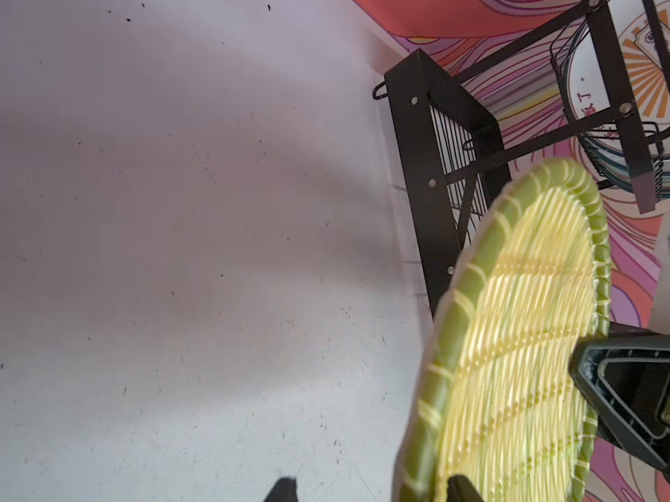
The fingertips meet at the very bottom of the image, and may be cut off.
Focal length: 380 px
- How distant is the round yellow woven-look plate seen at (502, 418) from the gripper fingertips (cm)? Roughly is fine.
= 6
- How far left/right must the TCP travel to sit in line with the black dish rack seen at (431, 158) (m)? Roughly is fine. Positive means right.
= +0.07
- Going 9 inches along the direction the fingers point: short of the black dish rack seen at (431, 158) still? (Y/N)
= Y
